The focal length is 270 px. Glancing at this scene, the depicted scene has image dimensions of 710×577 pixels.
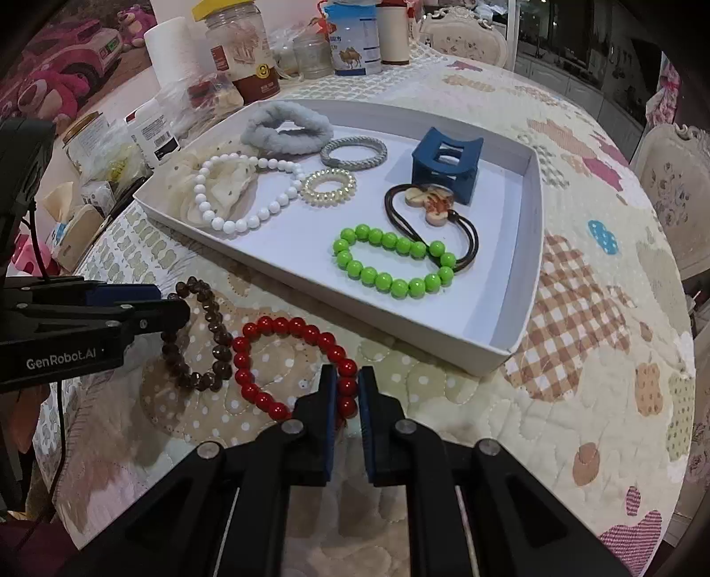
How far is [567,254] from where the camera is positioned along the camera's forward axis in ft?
0.492

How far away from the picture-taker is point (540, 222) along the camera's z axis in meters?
0.126

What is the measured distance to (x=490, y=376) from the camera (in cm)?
12.1

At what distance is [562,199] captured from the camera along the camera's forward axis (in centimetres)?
17.9

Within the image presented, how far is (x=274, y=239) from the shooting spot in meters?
0.180

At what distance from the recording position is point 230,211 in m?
0.185

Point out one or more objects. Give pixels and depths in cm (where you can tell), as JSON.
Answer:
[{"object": "red round-bead bracelet", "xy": [289, 364]}, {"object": "quilted patchwork tablecloth", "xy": [577, 400]}, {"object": "shallow white cardboard tray", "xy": [530, 248], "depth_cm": 12.9}, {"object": "dark brown faceted-bead bracelet", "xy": [209, 342]}]

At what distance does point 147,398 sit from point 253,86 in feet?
1.641

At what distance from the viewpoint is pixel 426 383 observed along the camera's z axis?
125mm

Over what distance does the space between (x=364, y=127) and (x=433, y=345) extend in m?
0.249

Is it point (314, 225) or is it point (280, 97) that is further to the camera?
point (280, 97)

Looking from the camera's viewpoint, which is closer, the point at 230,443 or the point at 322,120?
the point at 230,443

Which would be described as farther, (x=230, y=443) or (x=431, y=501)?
(x=230, y=443)

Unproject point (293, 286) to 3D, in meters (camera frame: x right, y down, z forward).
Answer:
(-0.027, -0.009, 0.146)

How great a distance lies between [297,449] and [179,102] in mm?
496

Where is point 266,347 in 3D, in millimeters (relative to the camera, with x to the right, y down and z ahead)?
(-42, 24, 144)

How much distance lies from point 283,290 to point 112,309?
0.327 ft

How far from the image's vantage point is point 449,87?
13.26 inches
